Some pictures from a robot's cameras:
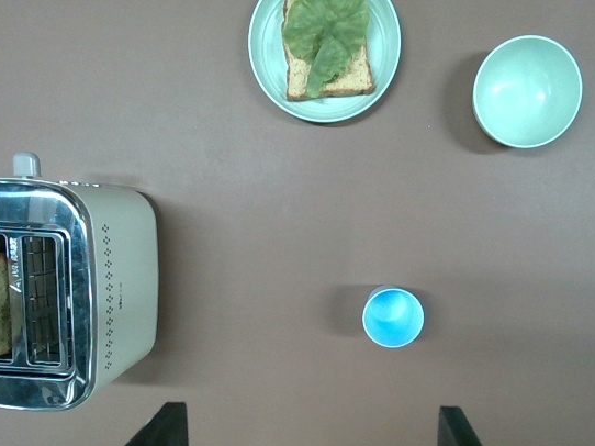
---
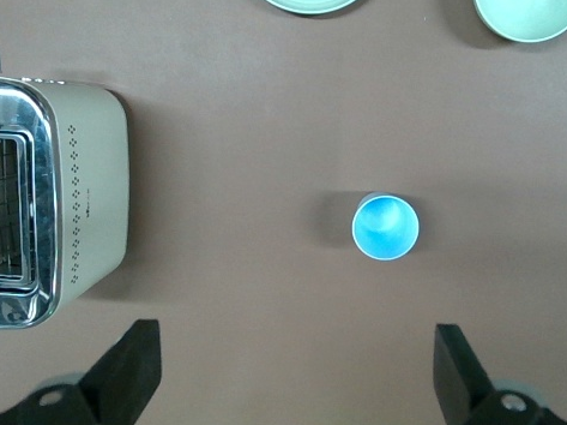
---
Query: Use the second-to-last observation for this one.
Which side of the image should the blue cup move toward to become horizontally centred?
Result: left
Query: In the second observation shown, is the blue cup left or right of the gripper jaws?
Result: right
